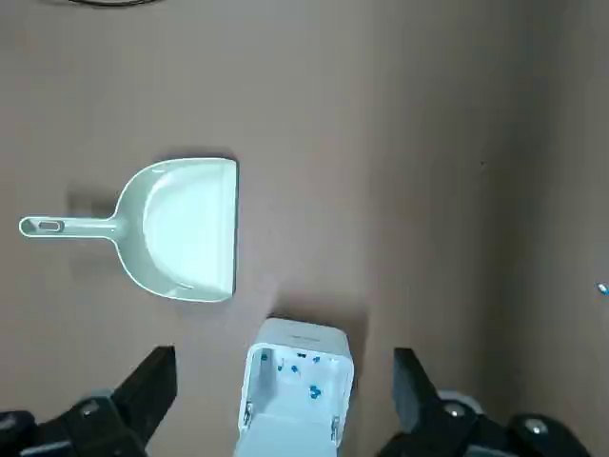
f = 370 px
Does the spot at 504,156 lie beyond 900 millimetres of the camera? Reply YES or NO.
NO
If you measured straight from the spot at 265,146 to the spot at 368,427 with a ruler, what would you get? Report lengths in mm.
515 millimetres
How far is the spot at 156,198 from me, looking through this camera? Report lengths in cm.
61 centimetres
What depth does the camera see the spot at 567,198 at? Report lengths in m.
0.58 metres
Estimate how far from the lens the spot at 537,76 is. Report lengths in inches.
22 inches
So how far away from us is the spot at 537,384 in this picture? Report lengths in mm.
622 millimetres
